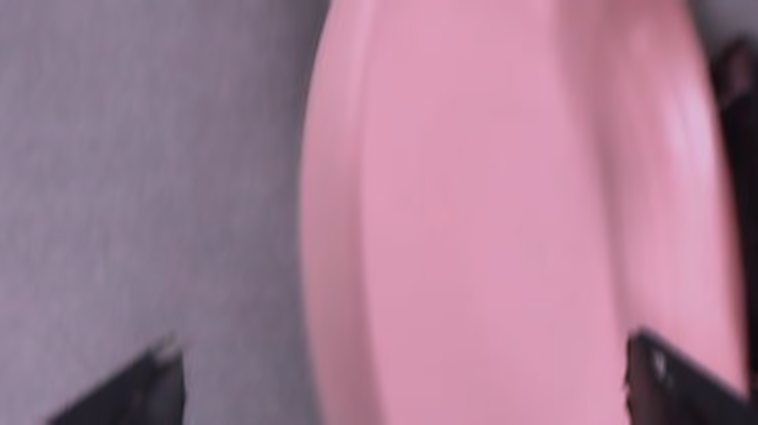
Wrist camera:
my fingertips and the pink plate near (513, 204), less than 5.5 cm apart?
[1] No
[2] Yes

[1]

